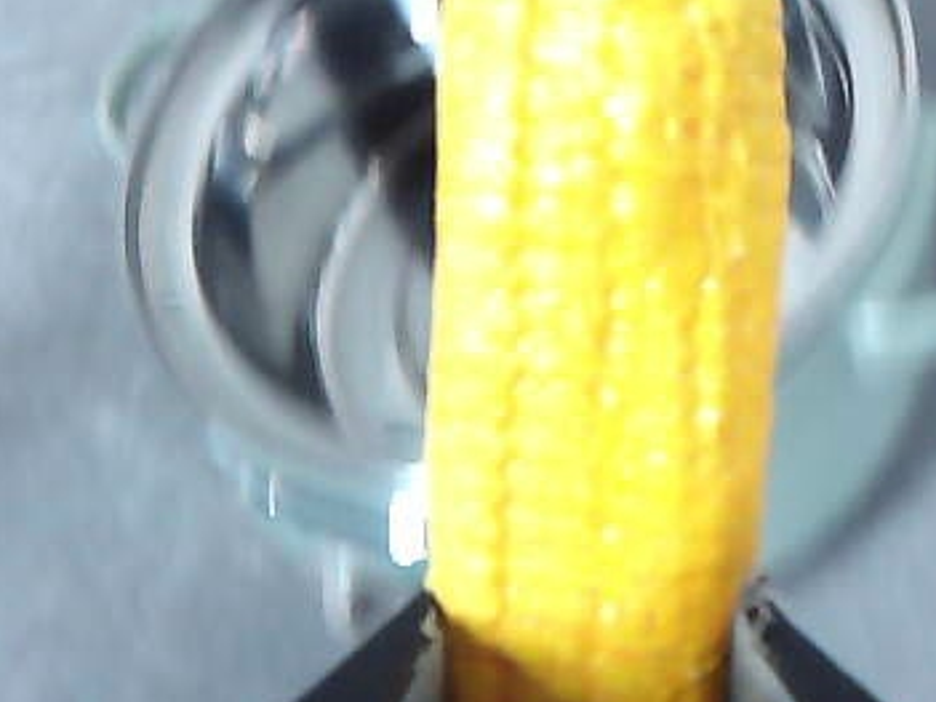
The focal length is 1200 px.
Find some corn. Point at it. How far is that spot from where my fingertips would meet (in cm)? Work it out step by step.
Where the fingertips would meet: pixel (612, 680), depth ≈ 12.3 cm
Corn: pixel (614, 134), depth ≈ 10.8 cm
Forward = object depth − fingertip depth = 10.8 − 12.3 = -1.5 cm
Right of the fingertips ≈ 0.0 cm
Down from the fingertips ≈ -5.3 cm
Total distance = √(forward² + right² + down²) = √((-1.5)² + 0.0² + (-5.3)²) = 5.5 cm
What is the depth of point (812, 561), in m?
0.401
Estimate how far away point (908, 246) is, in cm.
30.3
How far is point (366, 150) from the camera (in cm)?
43.1
